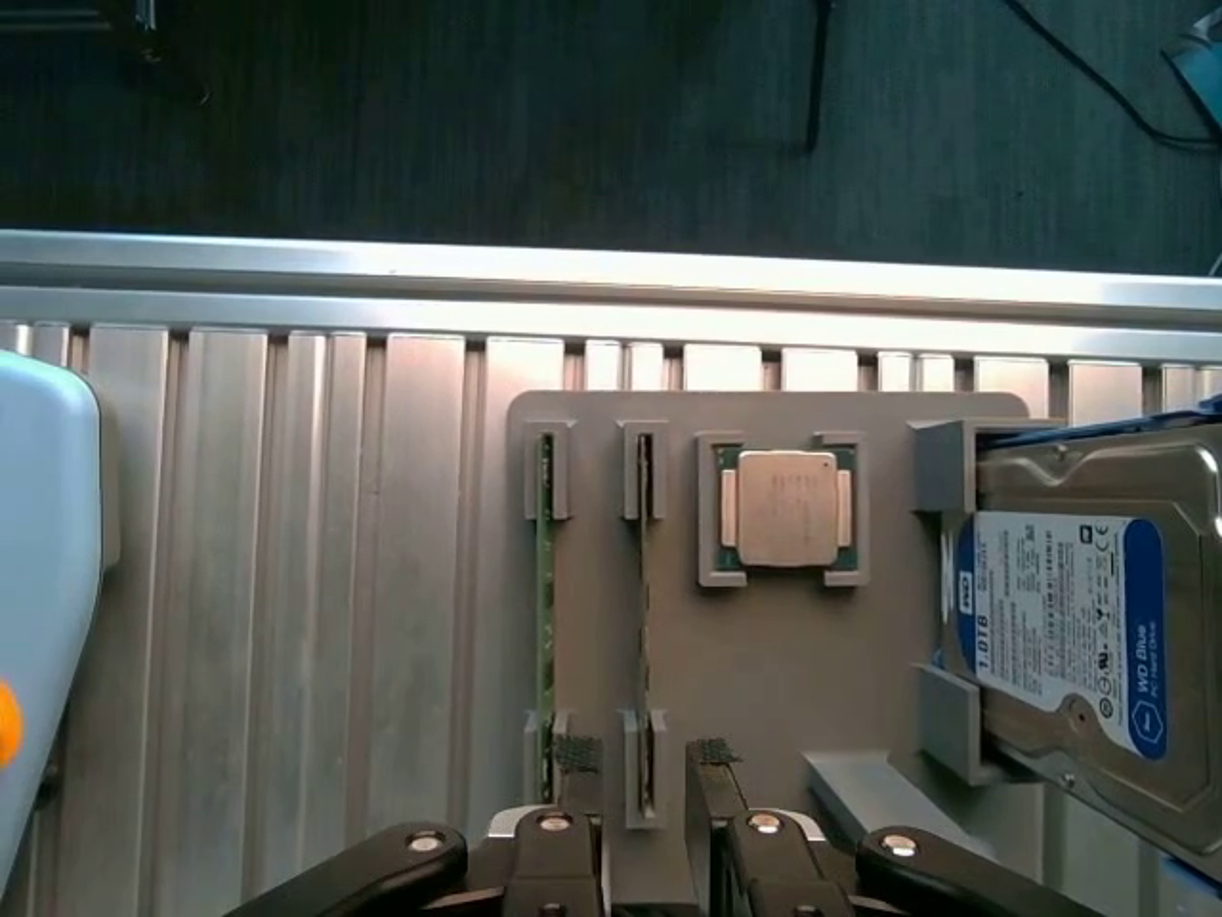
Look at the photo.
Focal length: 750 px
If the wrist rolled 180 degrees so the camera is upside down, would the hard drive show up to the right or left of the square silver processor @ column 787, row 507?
Left.

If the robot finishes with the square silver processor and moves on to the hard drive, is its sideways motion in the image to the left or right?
Right.

